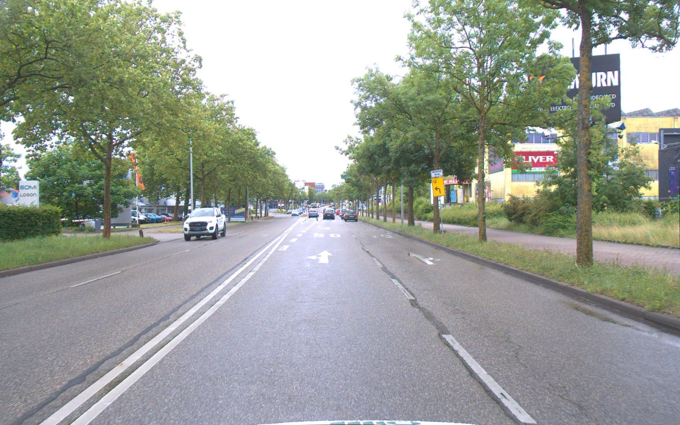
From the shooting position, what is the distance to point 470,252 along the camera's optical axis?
20.3 metres

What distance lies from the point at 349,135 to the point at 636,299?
59.2 m

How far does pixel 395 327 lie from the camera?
7.67 m

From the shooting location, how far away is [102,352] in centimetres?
621

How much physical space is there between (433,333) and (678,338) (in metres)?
3.08

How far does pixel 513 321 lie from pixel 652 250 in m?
12.6

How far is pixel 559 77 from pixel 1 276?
788 inches

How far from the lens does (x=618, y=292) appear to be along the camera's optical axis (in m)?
9.93

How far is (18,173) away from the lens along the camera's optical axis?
41602 mm

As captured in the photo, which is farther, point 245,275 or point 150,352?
point 245,275

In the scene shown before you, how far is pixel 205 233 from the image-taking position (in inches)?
1320

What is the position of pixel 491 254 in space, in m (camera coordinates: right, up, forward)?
(4.58, -1.37, 17.97)

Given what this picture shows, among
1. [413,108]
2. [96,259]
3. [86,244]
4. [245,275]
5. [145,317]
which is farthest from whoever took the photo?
[413,108]

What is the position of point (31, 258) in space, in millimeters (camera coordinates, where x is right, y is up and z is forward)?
(-10316, -1541, 18772)

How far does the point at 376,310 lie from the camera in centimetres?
902

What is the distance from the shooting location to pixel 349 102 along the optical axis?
91.7 feet

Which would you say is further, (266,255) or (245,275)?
(266,255)

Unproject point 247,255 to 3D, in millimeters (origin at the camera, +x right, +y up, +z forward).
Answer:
(-3356, -1512, 19500)

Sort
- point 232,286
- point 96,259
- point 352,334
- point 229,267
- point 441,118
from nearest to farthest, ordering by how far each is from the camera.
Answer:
point 352,334
point 232,286
point 229,267
point 96,259
point 441,118

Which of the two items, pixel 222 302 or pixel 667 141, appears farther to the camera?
pixel 667 141

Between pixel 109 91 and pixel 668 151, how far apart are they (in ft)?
107

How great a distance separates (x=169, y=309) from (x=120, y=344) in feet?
7.65

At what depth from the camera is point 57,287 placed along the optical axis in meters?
12.9
